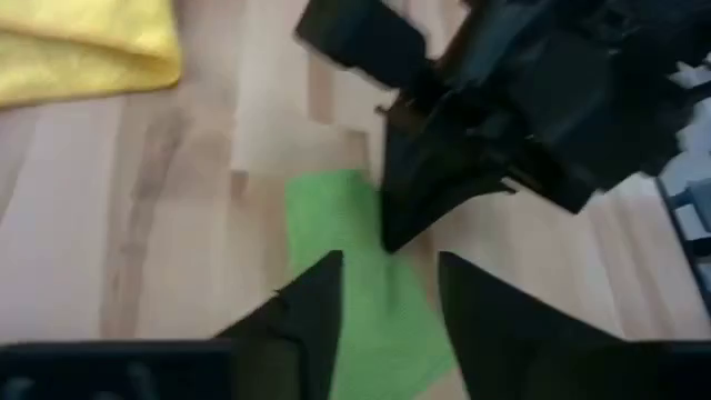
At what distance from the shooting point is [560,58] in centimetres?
13.8

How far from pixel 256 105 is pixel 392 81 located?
0.366 ft

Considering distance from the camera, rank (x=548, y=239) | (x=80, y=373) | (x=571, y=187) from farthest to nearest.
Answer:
1. (x=548, y=239)
2. (x=571, y=187)
3. (x=80, y=373)

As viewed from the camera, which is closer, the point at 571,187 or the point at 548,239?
the point at 571,187

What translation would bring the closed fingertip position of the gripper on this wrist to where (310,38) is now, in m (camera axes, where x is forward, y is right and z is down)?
(0.028, -0.029, -0.082)

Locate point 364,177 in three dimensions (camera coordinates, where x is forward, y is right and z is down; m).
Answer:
(0.234, 0.004, -0.017)

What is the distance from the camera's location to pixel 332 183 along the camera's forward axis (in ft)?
0.73

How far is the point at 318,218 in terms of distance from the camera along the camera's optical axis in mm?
209

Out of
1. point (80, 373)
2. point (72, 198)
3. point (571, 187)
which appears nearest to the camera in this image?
point (80, 373)

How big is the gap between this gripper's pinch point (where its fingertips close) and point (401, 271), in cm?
11.3

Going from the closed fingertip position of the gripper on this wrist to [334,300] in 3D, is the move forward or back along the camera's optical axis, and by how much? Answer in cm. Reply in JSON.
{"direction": "back", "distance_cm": 2.8}

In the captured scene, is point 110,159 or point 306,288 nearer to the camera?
point 306,288

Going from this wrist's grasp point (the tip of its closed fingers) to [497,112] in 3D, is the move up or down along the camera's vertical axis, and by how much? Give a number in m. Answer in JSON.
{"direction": "up", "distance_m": 0.059}

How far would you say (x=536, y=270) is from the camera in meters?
0.27

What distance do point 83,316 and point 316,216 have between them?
11.6 centimetres

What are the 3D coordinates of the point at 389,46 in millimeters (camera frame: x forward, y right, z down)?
(135, 11, -59)

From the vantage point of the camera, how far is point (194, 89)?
20.8 centimetres

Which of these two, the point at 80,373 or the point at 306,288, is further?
the point at 306,288

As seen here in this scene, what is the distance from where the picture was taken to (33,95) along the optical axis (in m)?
0.17

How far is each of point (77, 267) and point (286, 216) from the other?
9.6 cm

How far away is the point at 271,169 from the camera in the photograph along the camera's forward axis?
209 millimetres

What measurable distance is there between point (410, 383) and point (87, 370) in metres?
0.19

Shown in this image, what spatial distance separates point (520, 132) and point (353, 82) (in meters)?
0.13

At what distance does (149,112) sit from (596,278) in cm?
34.5

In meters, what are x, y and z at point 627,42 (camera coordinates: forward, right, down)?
(0.127, 0.096, -0.057)

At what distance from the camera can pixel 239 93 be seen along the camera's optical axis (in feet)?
0.72

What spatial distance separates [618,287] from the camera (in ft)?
1.00
